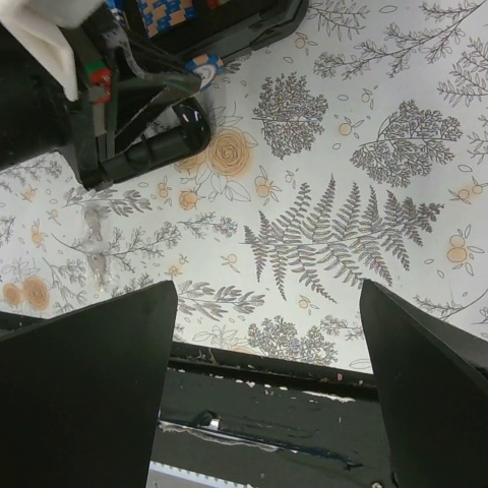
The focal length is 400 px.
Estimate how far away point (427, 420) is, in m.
0.087
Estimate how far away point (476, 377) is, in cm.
6.6
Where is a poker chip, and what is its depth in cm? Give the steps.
Location: (207, 65)
Edges: (198, 56), (213, 78)
Apparent span = √((213 - 198)² + (78 - 56)²) = 27 px
Physical span ≈ 1.7 cm
Depth = focal length · physical span / apparent span = 400 · 1.7 / 27 = 25.2 cm
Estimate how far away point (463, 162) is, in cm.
27.2
